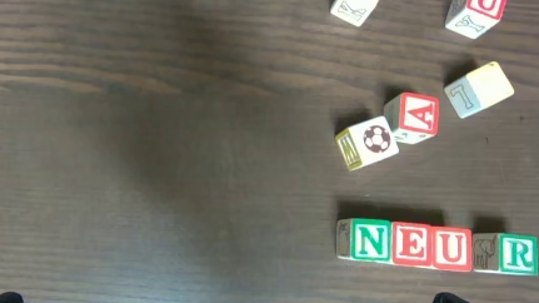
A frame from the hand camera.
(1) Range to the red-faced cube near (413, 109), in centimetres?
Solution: 31 cm
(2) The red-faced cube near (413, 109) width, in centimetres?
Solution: 4 cm
